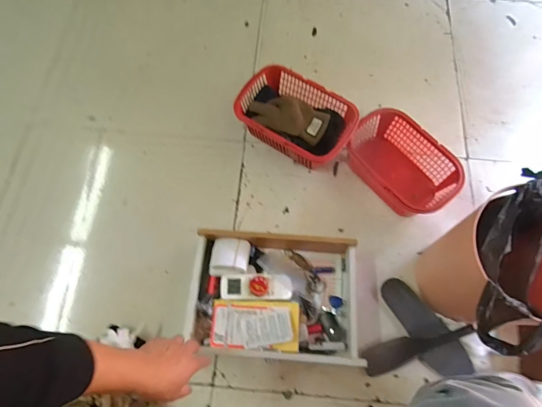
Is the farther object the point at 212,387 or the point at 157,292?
the point at 157,292

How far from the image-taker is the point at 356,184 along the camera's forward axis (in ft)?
3.088

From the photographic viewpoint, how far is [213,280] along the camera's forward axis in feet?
2.613

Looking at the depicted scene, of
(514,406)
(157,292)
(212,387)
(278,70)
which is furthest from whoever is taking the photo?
(278,70)

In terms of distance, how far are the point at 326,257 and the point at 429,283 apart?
0.262m

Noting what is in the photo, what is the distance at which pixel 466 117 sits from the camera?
1043 millimetres

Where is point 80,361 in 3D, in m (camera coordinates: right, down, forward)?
(-0.195, 0.162, 0.368)

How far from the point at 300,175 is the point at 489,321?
547 millimetres

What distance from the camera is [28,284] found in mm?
952

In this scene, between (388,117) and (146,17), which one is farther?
(146,17)

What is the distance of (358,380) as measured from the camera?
0.770 metres

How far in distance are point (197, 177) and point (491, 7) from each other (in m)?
1.170

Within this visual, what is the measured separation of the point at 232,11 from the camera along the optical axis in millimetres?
1237

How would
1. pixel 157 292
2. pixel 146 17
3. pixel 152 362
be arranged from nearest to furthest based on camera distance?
pixel 152 362, pixel 157 292, pixel 146 17

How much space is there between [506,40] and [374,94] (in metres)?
0.516

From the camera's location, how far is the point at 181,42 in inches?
46.10

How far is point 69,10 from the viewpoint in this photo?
4.228ft

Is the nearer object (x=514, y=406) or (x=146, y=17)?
(x=514, y=406)

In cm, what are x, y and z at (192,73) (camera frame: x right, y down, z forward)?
(-24.1, -40.3, 111.1)

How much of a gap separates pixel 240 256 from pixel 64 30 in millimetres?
1054

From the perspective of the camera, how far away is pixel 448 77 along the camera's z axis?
3.647 feet

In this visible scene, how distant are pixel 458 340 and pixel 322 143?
56.0 centimetres

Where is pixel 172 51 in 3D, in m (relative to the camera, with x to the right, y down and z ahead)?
(-0.315, -0.487, 1.147)
